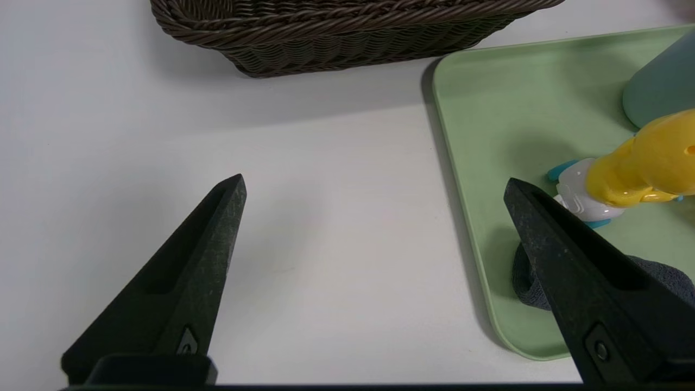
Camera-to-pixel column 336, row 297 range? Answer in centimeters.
27.3 centimeters.
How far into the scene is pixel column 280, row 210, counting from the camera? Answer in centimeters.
29.2 centimeters.
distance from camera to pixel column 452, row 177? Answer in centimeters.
30.4 centimeters.
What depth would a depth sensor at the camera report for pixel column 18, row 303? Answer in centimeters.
26.8 centimeters.
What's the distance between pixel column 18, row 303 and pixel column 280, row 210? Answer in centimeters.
21.2 centimeters.
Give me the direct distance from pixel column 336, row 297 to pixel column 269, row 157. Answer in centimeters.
13.2 centimeters.
